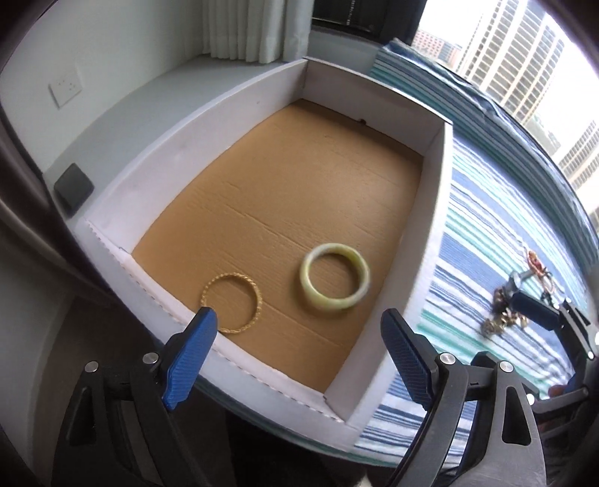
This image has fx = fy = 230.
> how far away is the spot at <342, 152> from the camera in this shot
35.5 centimetres.
> Of the two, the spot at <197, 171> and the spot at <320, 154>, which is closest to the camera?
The spot at <197, 171>.
> Measured from the camera, is the spot at <442, 206> farther than the spot at <465, 94>?
Nope.
> How far apart, point to point, are the spot at <442, 206> and the spot at <429, 142>?
23.5 centimetres.
> From this vantage point, how far off is the spot at <142, 220>?
24.2 centimetres.
> Estimate the camera's range to the spot at <429, 142>.
35.1 centimetres.
